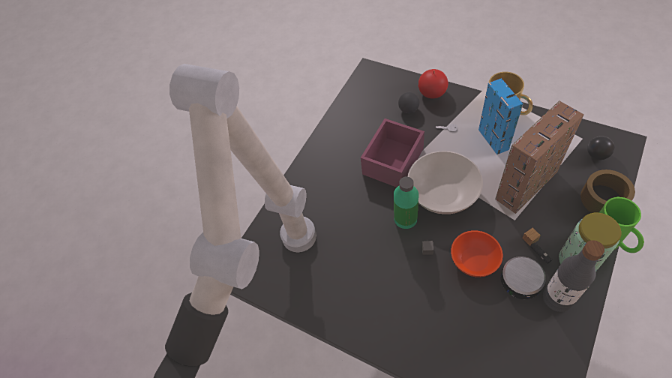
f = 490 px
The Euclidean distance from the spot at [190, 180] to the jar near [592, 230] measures 163.4 cm.
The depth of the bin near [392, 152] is 126.6 cm.
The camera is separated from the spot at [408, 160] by 116.6 cm.
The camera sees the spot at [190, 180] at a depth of 212.7 cm.
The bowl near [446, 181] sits 119.9 cm from the camera.
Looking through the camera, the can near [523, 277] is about 101.6 cm away.
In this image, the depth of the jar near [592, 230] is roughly 93.6 cm.
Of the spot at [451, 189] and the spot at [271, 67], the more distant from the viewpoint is the spot at [271, 67].
